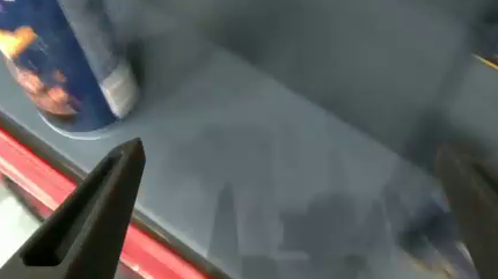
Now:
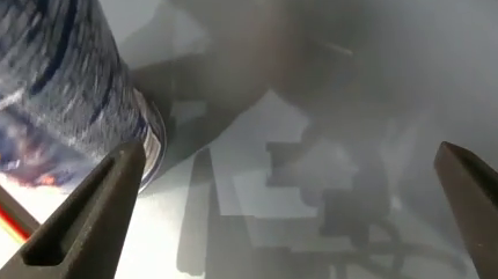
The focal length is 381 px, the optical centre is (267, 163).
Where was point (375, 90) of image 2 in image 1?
[277, 35]
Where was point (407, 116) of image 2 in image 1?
[303, 50]
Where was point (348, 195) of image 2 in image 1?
[261, 104]
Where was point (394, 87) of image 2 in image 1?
[291, 32]
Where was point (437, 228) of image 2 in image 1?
[333, 122]
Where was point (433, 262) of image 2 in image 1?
[333, 145]
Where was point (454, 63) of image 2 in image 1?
[336, 13]
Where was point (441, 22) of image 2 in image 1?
out of view
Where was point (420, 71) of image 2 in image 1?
[311, 20]
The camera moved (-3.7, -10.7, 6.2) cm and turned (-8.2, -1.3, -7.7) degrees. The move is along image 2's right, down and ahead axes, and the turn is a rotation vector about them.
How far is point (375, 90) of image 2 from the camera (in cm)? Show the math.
Same point in image 1: (277, 35)
Lens distortion: small
Without the rotation = (277, 35) rotated by (8.2, 1.3, 7.7) degrees = (308, -26)
Parallax in y = -26 - 90 = -116 px
Pixels from centre = -26 - 163 = -189 px
Depth = (focal length * move down - pixels from centre * move ahead) / parallax = (381 * (-10.7) - (-189) * 6.2) / (-116) = (-4076.7 - (-1171.8)) / (-116) = -2904.9 / (-116) = 25.0 cm
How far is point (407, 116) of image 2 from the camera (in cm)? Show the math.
Same point in image 1: (303, 50)
Lens distortion: small
Without the rotation = (303, 50) rotated by (8.2, 1.3, 7.7) degrees = (333, -6)
Parallax in y = -6 - 116 = -122 px
Pixels from centre = -6 - 163 = -169 px
Depth = (focal length * move down - pixels from centre * move ahead) / parallax = (381 * (-10.7) - (-169) * 6.2) / (-122) = (-4076.7 - (-1047.8)) / (-122) = -3028.9 / (-122) = 24.8 cm
